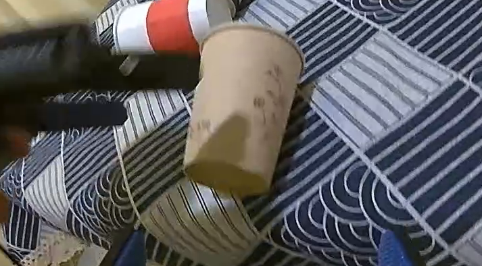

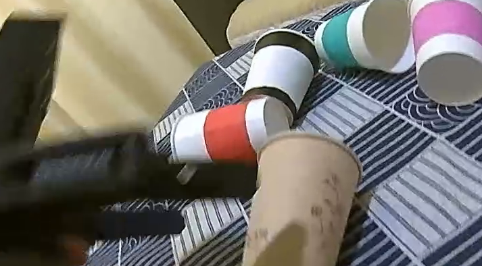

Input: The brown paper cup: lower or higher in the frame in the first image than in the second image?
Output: Higher.
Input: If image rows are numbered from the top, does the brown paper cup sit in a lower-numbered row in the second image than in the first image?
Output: No.
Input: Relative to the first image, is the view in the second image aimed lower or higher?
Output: Higher.
